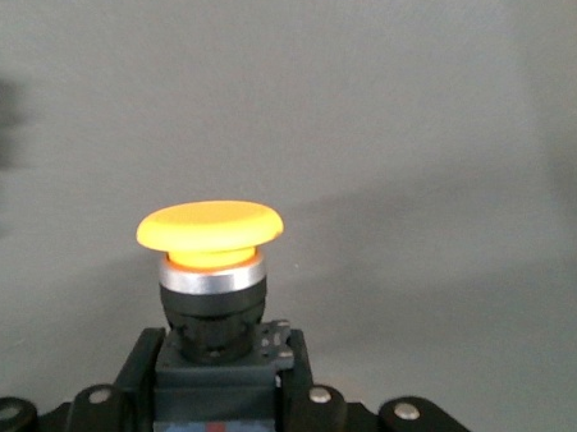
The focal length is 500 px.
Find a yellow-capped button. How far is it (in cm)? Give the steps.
Pixel: (207, 235)
Edges: (137, 235), (278, 235)
Size in pixels = 278 - 137 = 141 px
Physical size: about 3.8 cm
Distance = focal length * physical size / size in pixels = 500 * 3.8 / 141 = 13.5 cm
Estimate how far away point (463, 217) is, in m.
0.238
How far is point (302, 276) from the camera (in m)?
0.241
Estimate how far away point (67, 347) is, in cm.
24.5
